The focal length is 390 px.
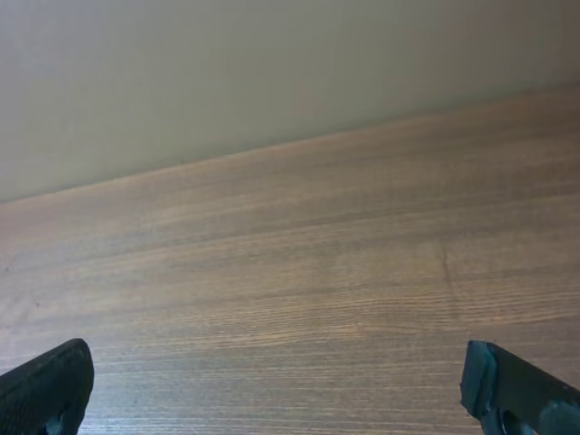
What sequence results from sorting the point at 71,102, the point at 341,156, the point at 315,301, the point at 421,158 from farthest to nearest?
the point at 71,102 > the point at 341,156 > the point at 421,158 > the point at 315,301

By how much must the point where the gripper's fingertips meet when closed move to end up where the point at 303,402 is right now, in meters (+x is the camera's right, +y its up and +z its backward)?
(0.011, -0.092, -0.171)

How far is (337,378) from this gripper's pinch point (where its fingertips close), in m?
0.199

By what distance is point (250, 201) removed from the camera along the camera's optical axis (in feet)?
1.650

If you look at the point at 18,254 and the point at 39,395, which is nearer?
the point at 39,395

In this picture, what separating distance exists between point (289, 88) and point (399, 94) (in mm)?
163

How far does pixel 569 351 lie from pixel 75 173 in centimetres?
74.1

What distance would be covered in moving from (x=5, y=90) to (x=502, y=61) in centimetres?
75.6

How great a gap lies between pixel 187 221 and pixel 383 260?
0.263 m

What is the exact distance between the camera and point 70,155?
0.678 meters

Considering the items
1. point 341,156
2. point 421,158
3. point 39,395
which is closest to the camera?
point 39,395

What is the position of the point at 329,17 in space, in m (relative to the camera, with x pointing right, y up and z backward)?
(0.053, 0.270, -0.527)

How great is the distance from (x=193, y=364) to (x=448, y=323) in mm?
200

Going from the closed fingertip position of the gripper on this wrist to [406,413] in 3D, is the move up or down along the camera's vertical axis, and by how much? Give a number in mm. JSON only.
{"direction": "down", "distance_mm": 88}

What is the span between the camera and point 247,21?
536 mm

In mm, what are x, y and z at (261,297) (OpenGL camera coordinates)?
(-26, -73, -358)

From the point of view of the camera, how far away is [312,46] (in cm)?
55.0

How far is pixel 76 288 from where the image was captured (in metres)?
0.444

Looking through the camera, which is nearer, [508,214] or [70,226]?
[508,214]

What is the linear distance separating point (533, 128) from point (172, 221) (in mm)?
465

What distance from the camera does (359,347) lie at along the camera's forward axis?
290mm

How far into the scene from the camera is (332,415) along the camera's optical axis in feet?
0.834

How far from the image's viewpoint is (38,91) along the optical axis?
61.4cm

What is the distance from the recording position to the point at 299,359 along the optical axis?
0.966 feet

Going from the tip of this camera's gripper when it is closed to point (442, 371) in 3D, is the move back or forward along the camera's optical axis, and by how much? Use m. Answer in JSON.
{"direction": "forward", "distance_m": 0.165}

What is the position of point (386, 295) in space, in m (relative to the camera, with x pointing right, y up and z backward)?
(0.079, -0.064, -0.323)

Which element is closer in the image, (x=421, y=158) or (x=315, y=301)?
(x=315, y=301)
